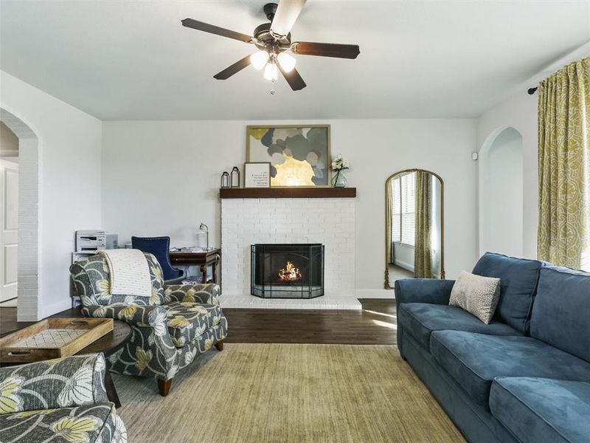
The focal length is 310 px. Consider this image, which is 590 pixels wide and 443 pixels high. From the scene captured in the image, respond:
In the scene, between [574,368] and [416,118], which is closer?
[574,368]

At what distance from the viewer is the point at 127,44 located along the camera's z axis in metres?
2.63

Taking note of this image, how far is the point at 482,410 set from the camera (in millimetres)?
1427

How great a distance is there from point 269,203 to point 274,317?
1693 millimetres

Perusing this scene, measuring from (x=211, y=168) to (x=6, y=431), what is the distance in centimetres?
403

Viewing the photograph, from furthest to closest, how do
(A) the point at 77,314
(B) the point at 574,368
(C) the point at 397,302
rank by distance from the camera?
(A) the point at 77,314, (C) the point at 397,302, (B) the point at 574,368

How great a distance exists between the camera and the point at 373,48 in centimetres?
268

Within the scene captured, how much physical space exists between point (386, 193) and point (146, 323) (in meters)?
3.70

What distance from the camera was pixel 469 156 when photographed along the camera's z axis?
463cm

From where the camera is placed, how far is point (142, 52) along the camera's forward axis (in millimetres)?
2736

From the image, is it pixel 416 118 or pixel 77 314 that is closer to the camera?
pixel 77 314

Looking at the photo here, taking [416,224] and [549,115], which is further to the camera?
[416,224]

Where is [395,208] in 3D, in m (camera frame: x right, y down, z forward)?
(1.51, -0.19, 4.66)

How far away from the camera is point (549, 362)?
1514mm

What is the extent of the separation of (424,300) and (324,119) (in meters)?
3.06

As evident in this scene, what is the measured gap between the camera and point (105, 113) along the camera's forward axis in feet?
14.4

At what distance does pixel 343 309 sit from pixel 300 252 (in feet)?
3.33

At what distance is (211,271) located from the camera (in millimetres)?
4680

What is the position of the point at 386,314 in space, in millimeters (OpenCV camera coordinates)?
(1131, 1149, 3842)

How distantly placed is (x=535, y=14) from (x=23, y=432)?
11.8 feet

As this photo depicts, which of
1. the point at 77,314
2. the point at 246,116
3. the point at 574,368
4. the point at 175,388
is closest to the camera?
the point at 574,368

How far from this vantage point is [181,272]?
4.02 m

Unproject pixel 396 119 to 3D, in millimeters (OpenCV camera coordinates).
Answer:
(1516, -1516, 4664)
